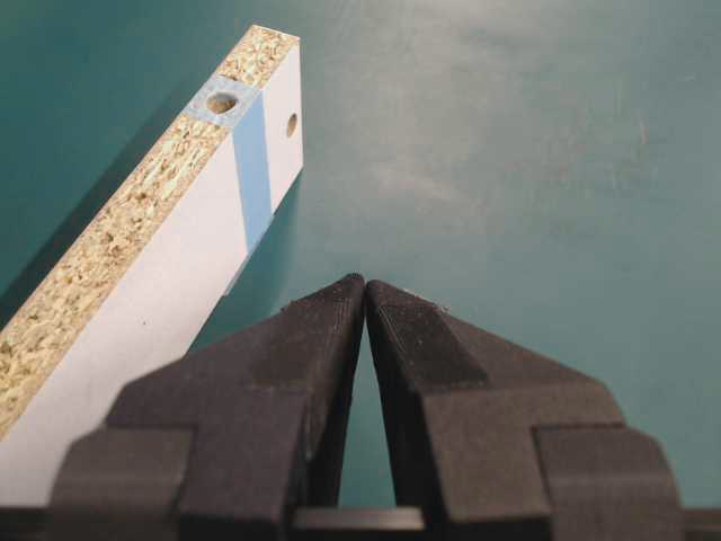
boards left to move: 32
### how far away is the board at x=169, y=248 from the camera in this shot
18.1 cm

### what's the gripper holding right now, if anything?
it isn't holding anything, its fingertips are together with nothing between them.

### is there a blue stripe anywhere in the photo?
yes, there's a blue stripe around one end of the board.

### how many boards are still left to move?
32 boards

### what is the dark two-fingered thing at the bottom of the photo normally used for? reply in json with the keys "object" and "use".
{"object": "gripper", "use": "grasping and moving things"}

